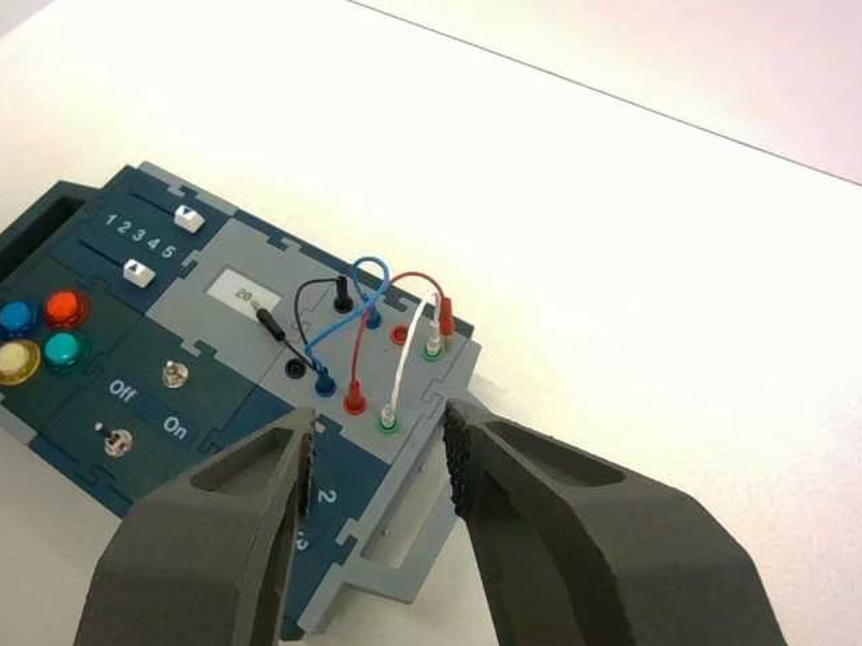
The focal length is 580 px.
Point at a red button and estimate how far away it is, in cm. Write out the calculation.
Location: (62, 307)
Opposite edges: (45, 309), (88, 309)
Span in the image = 88 − 45 = 43 px
Physical span ≈ 2.8 cm
Distance from the camera = focal length × physical span ÷ span in the image = 580 × 2.8 ÷ 43 = 37.8 cm
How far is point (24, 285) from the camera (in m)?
0.411
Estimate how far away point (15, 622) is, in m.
0.384
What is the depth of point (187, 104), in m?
0.622
